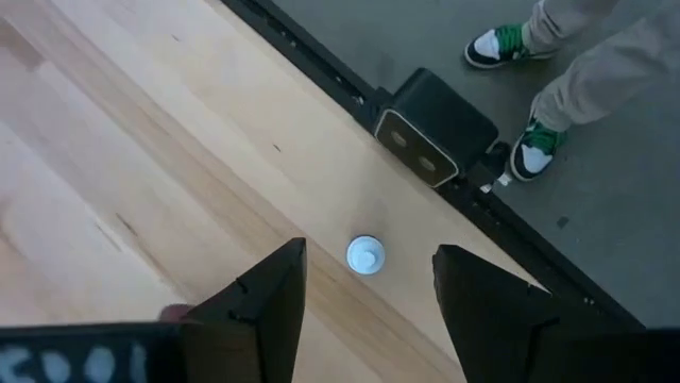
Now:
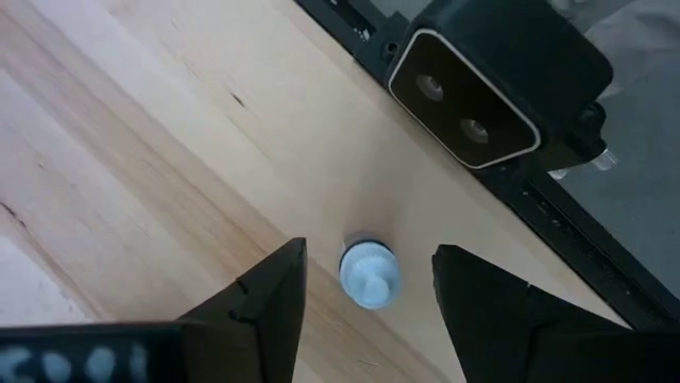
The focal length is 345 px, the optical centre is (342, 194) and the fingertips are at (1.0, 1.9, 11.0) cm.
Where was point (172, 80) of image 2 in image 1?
[234, 137]
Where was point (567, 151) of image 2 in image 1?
[486, 173]
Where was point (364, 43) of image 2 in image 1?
[359, 105]
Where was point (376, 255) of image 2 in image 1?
[367, 241]
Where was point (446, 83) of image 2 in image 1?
[406, 137]
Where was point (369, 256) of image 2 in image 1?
[362, 242]
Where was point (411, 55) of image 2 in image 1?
[385, 122]
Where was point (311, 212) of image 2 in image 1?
[326, 219]
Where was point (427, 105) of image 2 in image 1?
[399, 149]
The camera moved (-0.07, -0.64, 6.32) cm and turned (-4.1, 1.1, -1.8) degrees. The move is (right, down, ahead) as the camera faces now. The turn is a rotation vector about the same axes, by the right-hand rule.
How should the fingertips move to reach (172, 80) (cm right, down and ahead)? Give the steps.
In image 1: (234, 137)
Lens distortion: small
With the camera's turn undone = (234, 137) rotated by (4.1, -1.1, 1.8) degrees = (227, 107)
Parallax in x = 227 - 172 = 55 px
Pixels from centre = 227 - 342 = -115 px
Depth = (focal length · move right - pixels from centre · move ahead) / parallax = (345 · (-0.07) - (-115) · 6.32) / 55 = (-24.15 - (-726.8)) / 55 = 702.65 / 55 = 12.8 cm
Right of the camera = (x - centre x) · depth / focal length = (172 - 342) · 12.8 / 345 = -6.3 cm
Down from the camera = (y - centre y) · depth / focal length = (80 - 194) · 12.8 / 345 = -4.2 cm
Offset = (right, down, depth) - fingertips = (-6.3, -4.2, 12.8) - (1.0, 1.9, 11.0) = (-7.3, -6.1, 1.8) cm
Would the fingertips close on that exact spot? no
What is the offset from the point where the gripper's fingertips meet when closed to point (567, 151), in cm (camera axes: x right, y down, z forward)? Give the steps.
In image 1: (486, 173)
Lens distortion: small
With the camera's turn undone = (486, 173) rotated by (4.1, -1.1, 1.8) degrees = (480, 153)
Parallax in x = 480 - 567 = -87 px
Pixels from centre = 480 - 342 = 138 px
Depth = (focal length · move right - pixels from centre · move ahead) / parallax = (345 · (-0.07) - 138 · 6.32) / (-87) = (-24.15 - 872.16) / (-87) = -896.31 / (-87) = 10.3 cm
Right of the camera = (x - centre x) · depth / focal length = (567 - 342) · 10.3 / 345 = 6.7 cm
Down from the camera = (y - centre y) · depth / focal length = (151 - 194) · 10.3 / 345 = -1.3 cm
Offset = (right, down, depth) - fingertips = (6.7, -1.3, 10.3) - (1.0, 1.9, 11.0) = (5.7, -3.2, -0.7) cm
Would the fingertips close on that exact spot? no
